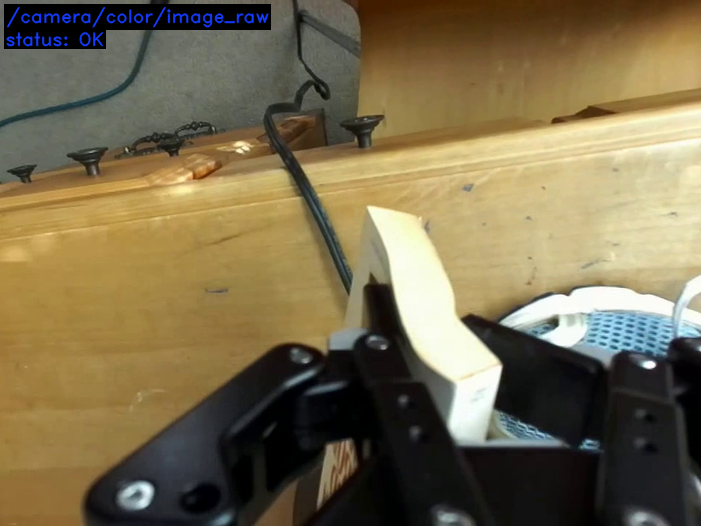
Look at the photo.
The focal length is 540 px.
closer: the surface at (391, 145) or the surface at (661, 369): the surface at (661, 369)
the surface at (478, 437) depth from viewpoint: 11.8 centimetres
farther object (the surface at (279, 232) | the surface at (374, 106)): the surface at (374, 106)
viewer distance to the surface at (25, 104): 107.0 centimetres
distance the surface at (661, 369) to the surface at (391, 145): 24.9 centimetres
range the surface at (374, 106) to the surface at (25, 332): 44.3 centimetres
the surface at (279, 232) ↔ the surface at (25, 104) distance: 103.9 centimetres
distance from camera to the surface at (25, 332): 34.2 centimetres
